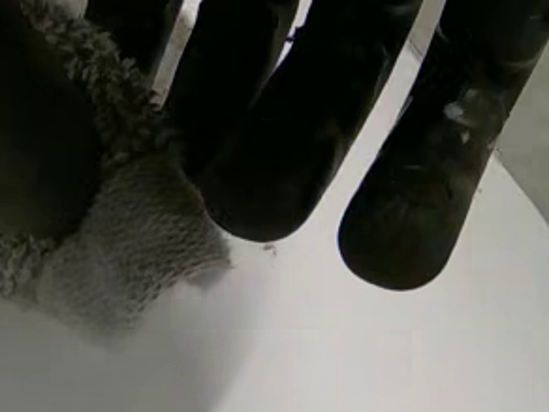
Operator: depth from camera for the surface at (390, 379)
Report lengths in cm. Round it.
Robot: 31 cm
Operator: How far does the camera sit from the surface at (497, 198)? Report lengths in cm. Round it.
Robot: 55 cm
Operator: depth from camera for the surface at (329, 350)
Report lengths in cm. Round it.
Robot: 28 cm
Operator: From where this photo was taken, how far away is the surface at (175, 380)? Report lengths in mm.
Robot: 204 mm
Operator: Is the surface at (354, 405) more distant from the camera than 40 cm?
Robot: no
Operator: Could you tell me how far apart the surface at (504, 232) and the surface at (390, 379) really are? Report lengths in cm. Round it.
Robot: 25 cm
